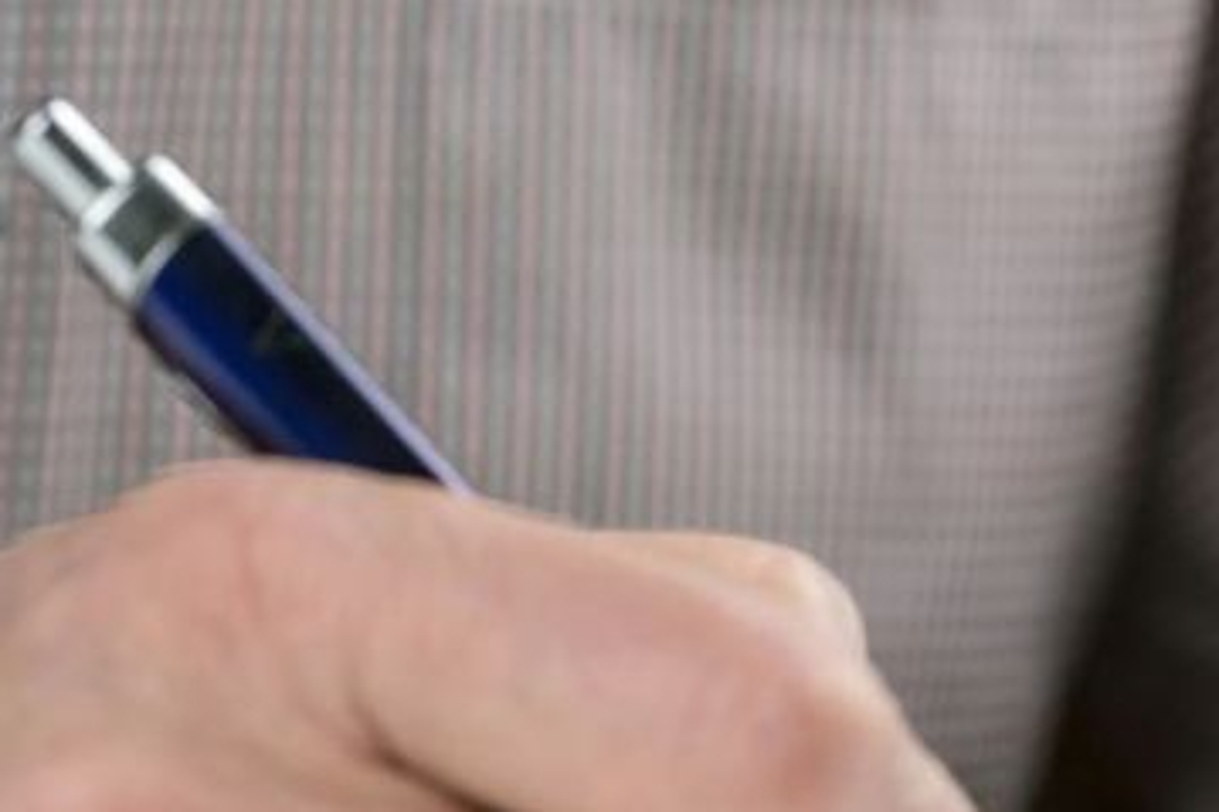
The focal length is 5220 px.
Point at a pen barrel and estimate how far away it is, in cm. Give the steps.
Position in the image: (273, 365)
Edge pixels: (154, 270), (463, 490)
Apparent size = √((463 - 154)² + (490 - 270)²) = 379 px
Real size ≈ 3.2 cm
Depth = focal length · real size / apparent size = 5220 · 3.2 / 379 = 44.1 cm
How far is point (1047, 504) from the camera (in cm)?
75.4
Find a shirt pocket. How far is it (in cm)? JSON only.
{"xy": [806, 147], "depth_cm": 72.8}
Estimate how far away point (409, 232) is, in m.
0.70
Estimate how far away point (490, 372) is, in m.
0.70
